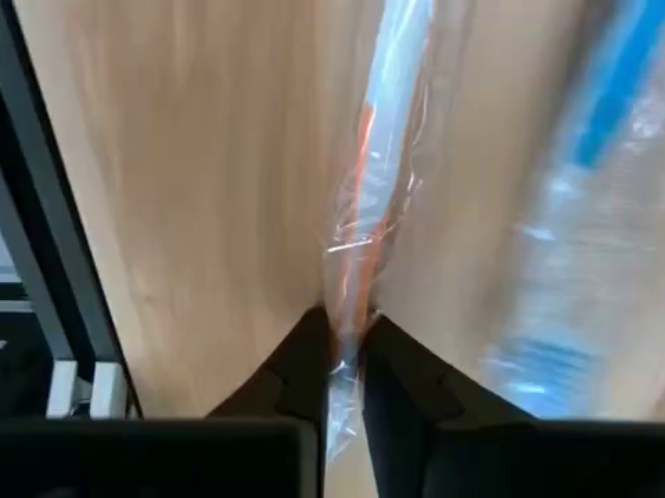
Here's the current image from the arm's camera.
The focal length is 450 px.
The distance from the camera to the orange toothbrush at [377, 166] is 7.7 centimetres.
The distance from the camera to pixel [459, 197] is 8.0 centimetres.
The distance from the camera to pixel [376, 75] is 6.9 centimetres.
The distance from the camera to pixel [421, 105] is 7.2 centimetres.
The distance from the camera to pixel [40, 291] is 8.9 centimetres.
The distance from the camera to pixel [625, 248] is 8.5 centimetres.
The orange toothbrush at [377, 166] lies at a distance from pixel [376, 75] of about 1.5 centimetres.
